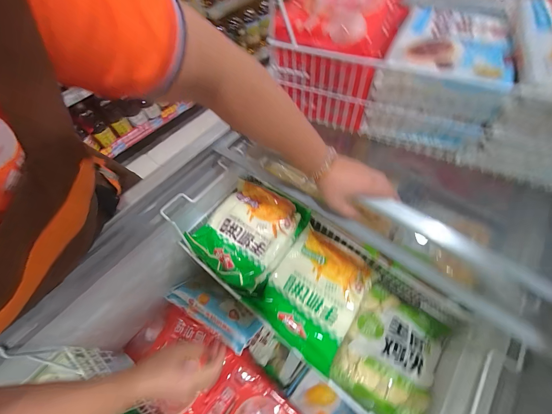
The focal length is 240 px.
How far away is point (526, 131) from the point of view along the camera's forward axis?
0.376 meters

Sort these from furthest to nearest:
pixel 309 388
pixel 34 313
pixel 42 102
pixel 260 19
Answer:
pixel 260 19 > pixel 309 388 > pixel 34 313 > pixel 42 102

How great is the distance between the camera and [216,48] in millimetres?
261

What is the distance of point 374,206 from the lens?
393mm

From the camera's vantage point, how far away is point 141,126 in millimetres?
1442

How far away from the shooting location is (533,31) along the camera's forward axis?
1.278 ft

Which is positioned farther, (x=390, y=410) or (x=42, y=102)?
(x=390, y=410)

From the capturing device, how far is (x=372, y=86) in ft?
1.464

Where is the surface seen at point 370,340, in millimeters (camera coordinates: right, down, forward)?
(202, 286, 514)

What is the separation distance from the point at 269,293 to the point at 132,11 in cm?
51.6

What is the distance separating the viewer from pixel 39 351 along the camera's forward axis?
43.9 centimetres

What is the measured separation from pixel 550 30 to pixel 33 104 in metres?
0.669

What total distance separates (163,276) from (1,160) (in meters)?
0.550

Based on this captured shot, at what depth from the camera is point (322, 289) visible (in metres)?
0.560

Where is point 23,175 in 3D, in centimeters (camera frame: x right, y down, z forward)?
(-20.0, -2.5, 19.0)

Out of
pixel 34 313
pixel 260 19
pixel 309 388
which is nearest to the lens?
pixel 34 313

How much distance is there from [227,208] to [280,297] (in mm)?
263

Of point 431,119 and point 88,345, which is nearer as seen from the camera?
point 431,119

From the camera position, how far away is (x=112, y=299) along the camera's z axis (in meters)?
0.539

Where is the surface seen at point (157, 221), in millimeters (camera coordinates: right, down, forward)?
(-256, 31, 515)

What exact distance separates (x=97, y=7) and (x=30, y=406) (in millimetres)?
423

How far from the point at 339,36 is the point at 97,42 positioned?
1.260 feet

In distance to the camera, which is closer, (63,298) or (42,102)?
(42,102)
